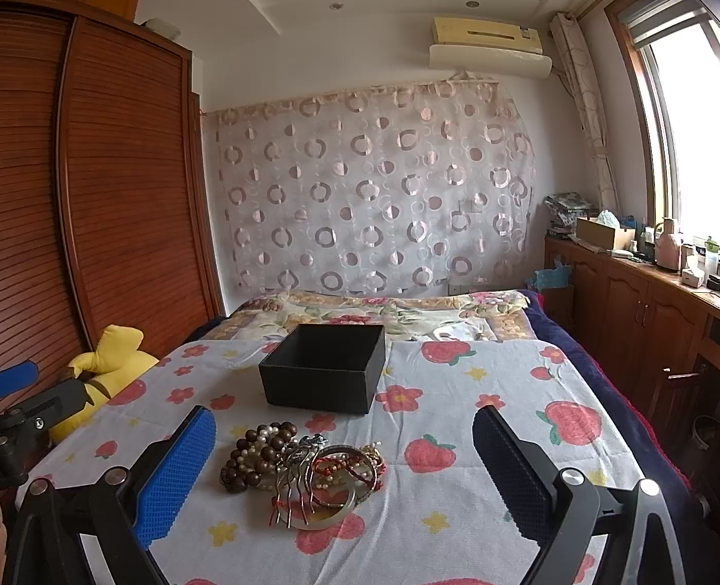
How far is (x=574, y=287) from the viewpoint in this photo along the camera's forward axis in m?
1.618

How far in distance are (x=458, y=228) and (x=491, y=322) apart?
3.527ft

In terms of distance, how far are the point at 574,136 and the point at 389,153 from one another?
1440 millimetres

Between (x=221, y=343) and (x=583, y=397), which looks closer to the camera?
(x=583, y=397)

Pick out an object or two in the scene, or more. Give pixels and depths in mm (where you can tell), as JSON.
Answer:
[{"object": "open black box", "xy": [325, 368]}, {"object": "metal hair comb", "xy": [297, 477], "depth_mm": 228}]

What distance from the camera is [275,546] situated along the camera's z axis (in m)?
0.175

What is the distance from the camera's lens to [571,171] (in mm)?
1846

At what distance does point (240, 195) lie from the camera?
2.177 m

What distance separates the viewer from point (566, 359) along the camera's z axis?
0.392 meters

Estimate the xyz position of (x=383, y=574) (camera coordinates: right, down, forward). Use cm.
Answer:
(1.9, 18.8, 15.1)

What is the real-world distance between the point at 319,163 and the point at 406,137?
62.0 centimetres

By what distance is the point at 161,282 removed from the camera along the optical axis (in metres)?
1.070

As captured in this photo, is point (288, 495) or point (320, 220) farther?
point (320, 220)

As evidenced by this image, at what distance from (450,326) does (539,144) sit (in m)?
1.656

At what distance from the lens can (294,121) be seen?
6.550 feet

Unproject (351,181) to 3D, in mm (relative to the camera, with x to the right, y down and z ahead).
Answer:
(-54, -759, 2084)

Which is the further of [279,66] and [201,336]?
[279,66]

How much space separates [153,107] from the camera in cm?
93.0
